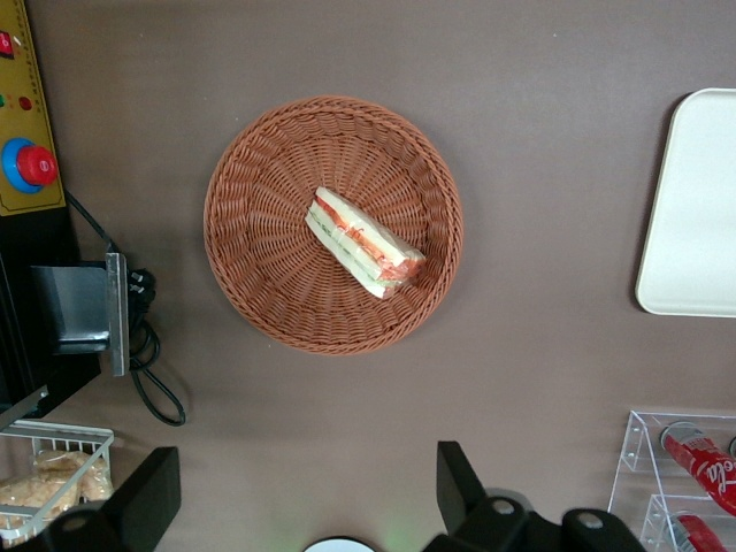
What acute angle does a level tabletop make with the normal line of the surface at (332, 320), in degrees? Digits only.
41
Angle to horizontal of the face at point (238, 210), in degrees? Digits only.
56
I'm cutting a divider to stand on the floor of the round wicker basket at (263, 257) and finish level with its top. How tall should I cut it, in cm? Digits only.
5.1
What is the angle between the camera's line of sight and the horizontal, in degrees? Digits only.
75
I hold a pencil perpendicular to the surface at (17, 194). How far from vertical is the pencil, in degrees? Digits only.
88
